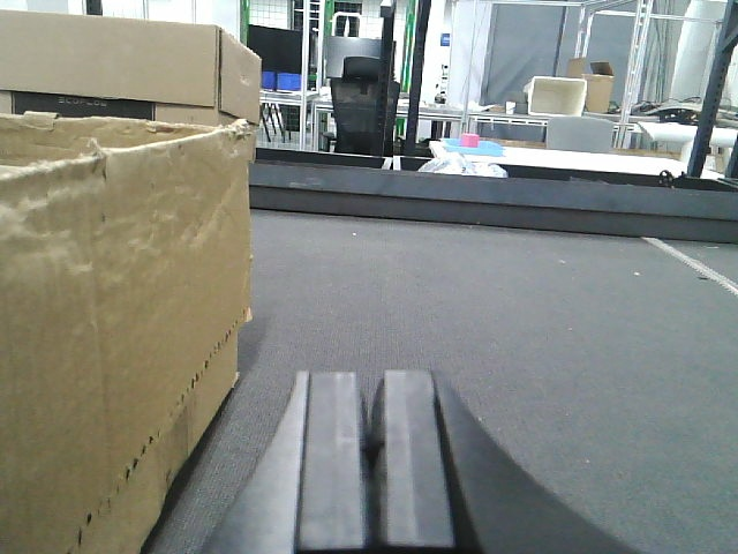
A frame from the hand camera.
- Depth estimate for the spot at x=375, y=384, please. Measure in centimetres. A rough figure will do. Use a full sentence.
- The camera is separated from the spot at x=375, y=384 by 55cm.
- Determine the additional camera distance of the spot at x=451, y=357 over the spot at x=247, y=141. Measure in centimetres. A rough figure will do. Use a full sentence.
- Relative to the camera, the spot at x=451, y=357 is deeper than the spot at x=247, y=141 by 10cm.
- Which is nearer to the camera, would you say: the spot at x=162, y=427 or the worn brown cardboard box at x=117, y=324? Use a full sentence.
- Measured from the camera, the closer of the spot at x=162, y=427 and the worn brown cardboard box at x=117, y=324 is the worn brown cardboard box at x=117, y=324.
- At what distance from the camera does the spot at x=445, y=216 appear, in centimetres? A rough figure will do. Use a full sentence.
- The distance from the camera to the spot at x=445, y=216 is 101cm.
